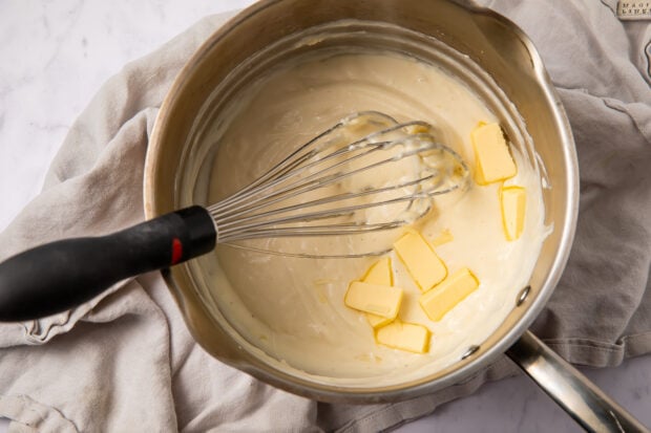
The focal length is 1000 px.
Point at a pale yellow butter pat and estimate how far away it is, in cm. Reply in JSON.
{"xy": [380, 279], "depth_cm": 46.4}
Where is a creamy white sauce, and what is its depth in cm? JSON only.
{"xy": [320, 286], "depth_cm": 46.5}
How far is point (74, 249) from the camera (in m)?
0.367
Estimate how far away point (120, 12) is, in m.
0.526
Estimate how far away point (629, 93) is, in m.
0.495
